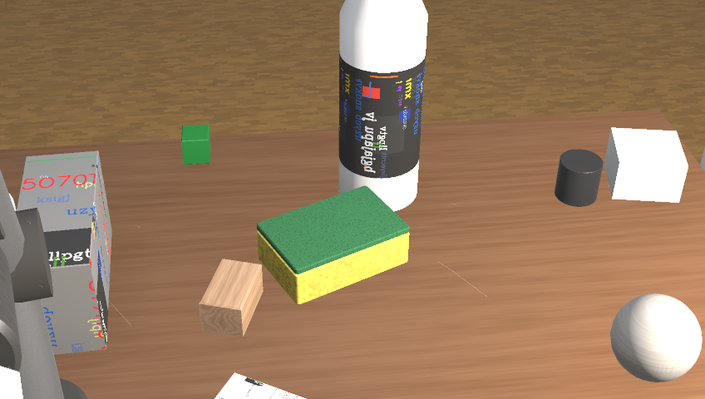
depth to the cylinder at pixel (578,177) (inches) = 36
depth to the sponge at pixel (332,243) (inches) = 33
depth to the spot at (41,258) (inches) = 23
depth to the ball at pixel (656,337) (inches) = 28
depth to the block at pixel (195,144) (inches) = 38
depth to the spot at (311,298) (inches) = 33
